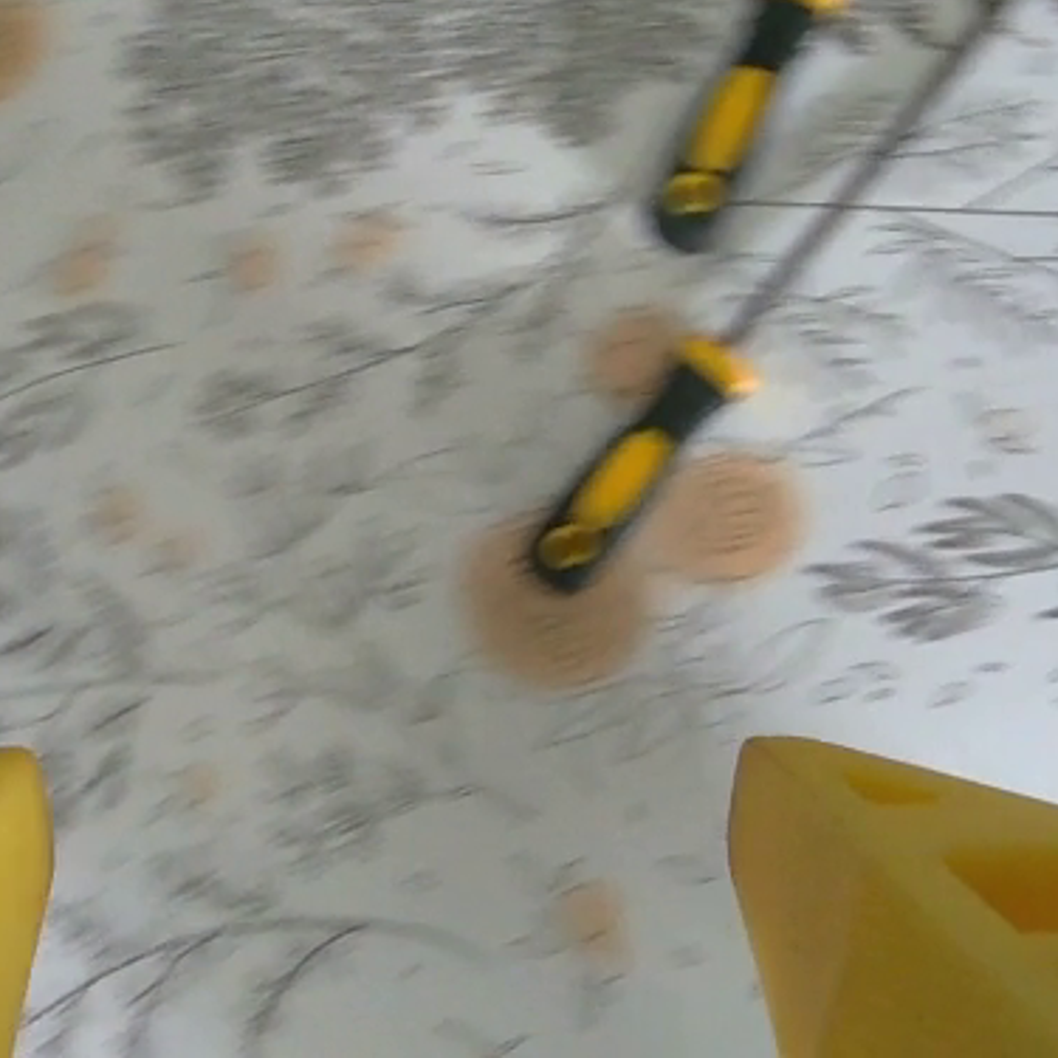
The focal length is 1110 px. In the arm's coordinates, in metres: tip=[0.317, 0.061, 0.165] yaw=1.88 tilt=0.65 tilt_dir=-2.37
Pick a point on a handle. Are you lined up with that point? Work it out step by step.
Handle: pixel (591, 520)
Spot straight below the gripper: (610, 635)
Error right in the image: about -0.001 m
Error up in the image: about 0.023 m
Image right, in the arm's axes = (cos(yaw), sin(yaw)) = (cos(1.88), sin(1.88)) = (-0.304, 0.953)
Image up, in the arm's axes = (-sin(yaw), cos(yaw)) = (-0.953, -0.304)
Move = error right * image right + error up * image up = -0.001 * (-0.304, 0.953) + 0.023 * (-0.953, -0.304) = (-0.022, -0.008) m
Target = tip + move = (0.317, 0.061) + (-0.022, -0.008) = (0.295, 0.053) m
Distance to move = sqrt((-0.022)^2 + (-0.008)^2) = 0.023 m
Lined up (within 0.02 m)? 0.023 >= 0.02, so no
